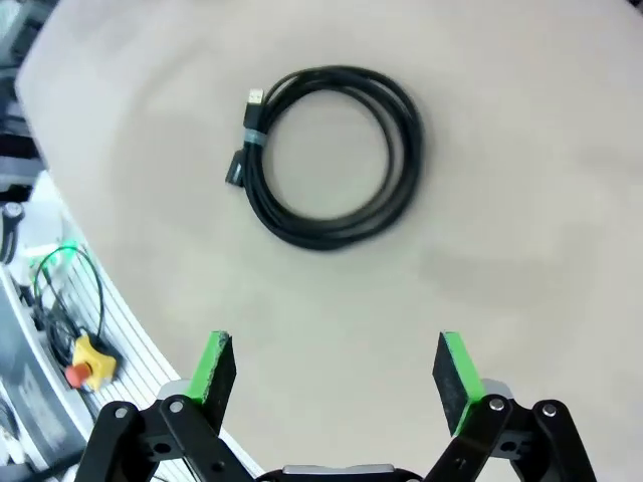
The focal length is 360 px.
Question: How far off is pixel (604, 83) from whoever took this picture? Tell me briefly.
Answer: The depth is 214 millimetres.

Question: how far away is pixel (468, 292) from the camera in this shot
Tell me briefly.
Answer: Maybe 264 millimetres.

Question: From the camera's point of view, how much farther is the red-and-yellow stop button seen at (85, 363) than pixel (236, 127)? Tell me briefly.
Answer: Around 210 millimetres, I think.

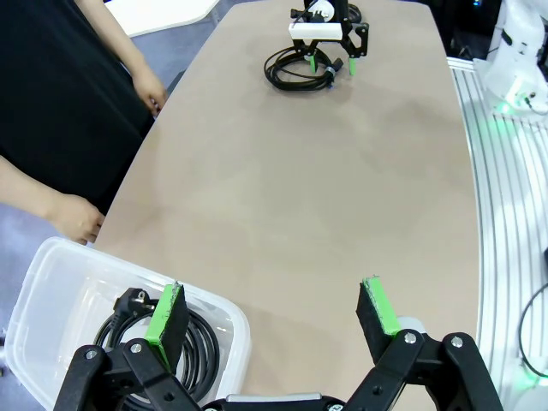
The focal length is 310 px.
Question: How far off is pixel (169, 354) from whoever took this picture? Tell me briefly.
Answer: The depth is 104 millimetres.

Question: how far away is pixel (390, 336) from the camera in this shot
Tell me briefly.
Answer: Maybe 98 millimetres.

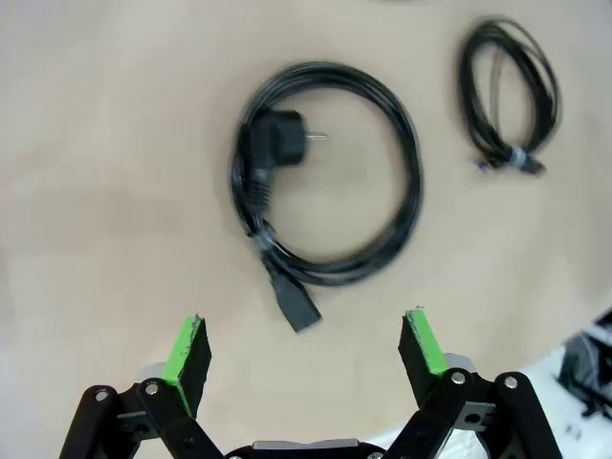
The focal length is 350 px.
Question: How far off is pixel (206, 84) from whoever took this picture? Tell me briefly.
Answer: The depth is 221 millimetres.

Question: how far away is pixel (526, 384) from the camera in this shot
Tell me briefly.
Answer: Maybe 87 millimetres.

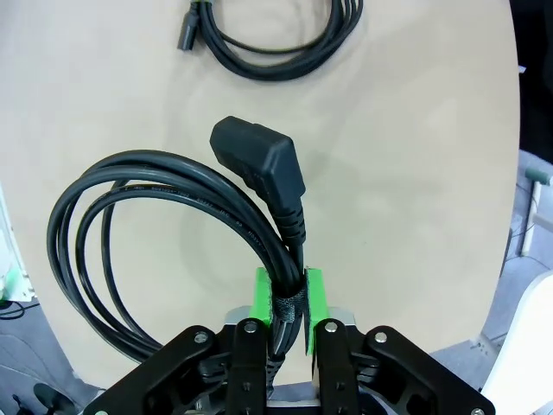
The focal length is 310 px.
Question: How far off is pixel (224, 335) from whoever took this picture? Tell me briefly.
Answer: The depth is 104 millimetres.

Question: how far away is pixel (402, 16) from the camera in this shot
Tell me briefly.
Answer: Maybe 238 millimetres.

